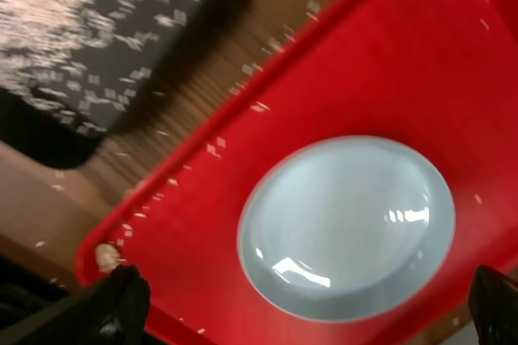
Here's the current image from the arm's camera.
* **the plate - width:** 191mm
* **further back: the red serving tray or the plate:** The plate
